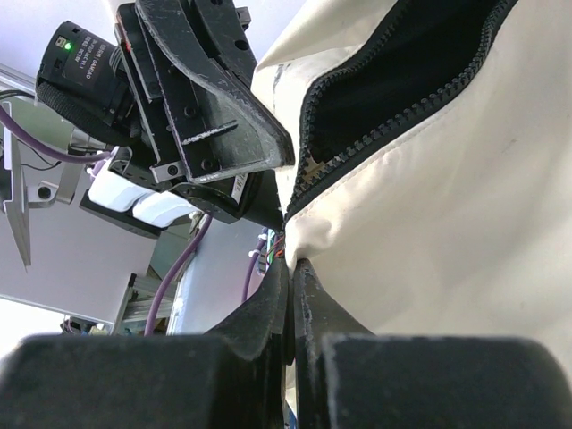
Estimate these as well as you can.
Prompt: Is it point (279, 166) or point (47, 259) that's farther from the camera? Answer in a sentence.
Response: Comparing point (279, 166) with point (47, 259), the object at greater depth is point (47, 259).

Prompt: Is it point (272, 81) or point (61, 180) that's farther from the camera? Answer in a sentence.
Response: Comparing point (272, 81) with point (61, 180), the object at greater depth is point (61, 180).

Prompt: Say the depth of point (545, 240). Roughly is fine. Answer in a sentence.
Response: Point (545, 240) has a depth from the camera of 18 cm.

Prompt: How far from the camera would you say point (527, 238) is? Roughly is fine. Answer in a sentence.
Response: Relative to the camera, point (527, 238) sits at a depth of 19 cm.

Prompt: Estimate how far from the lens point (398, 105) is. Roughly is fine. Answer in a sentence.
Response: Point (398, 105) lies at roughly 17 cm from the camera.

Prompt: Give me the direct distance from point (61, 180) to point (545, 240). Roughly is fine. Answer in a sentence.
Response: In the real scene, point (61, 180) and point (545, 240) are separated by 86 cm, point to point.

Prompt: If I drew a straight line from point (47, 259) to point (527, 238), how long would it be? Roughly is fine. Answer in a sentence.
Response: Point (47, 259) and point (527, 238) are 238 cm apart.

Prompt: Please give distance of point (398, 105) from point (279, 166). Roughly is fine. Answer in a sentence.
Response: Between point (398, 105) and point (279, 166), the distance is 6 cm.

